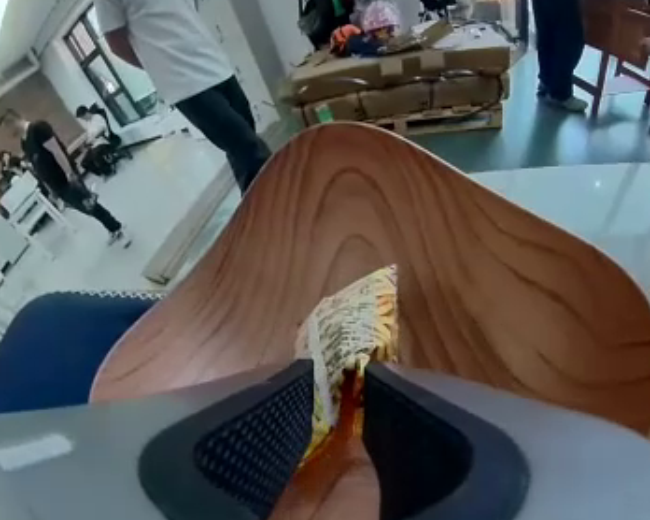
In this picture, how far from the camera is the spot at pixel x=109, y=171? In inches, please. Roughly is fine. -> 156 inches
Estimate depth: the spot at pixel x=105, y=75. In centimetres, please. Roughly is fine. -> 360 centimetres
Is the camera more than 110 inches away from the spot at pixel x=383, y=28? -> no
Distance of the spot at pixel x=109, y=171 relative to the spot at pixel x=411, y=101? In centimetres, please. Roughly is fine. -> 488 centimetres
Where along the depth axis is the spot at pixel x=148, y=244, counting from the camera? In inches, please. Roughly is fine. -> 86 inches
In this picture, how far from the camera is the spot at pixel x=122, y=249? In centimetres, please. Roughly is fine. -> 231 centimetres
